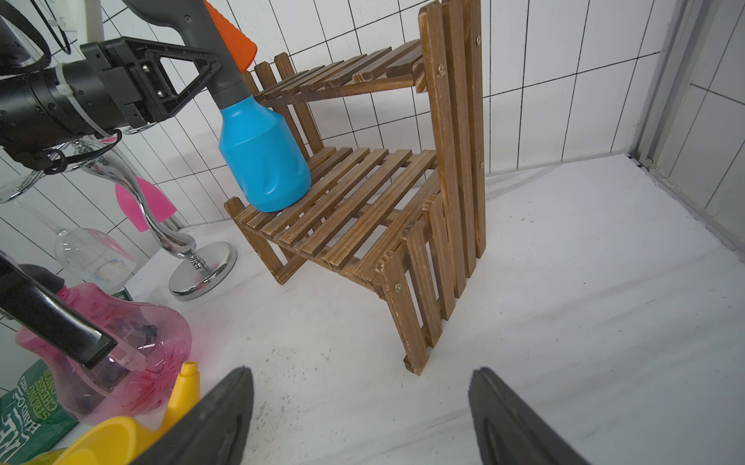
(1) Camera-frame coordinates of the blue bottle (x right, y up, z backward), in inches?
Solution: (-4.8, 3.7, -12.2)
